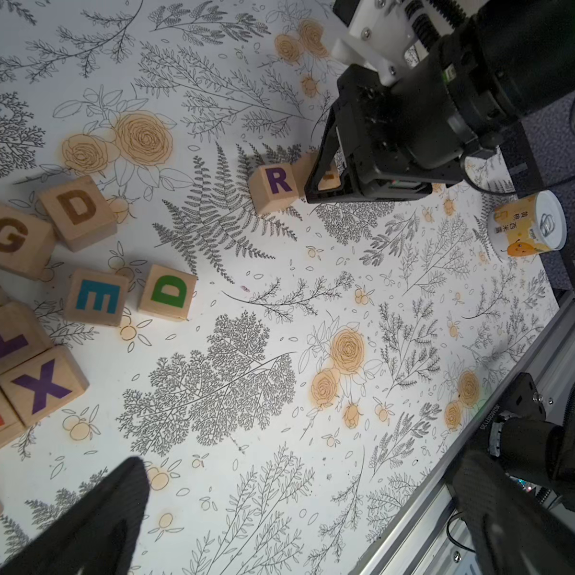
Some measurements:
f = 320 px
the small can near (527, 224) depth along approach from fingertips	0.33m
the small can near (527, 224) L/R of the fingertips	right
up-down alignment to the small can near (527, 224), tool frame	0.03m down
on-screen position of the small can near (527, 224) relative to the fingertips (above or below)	above
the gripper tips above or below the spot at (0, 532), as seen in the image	above
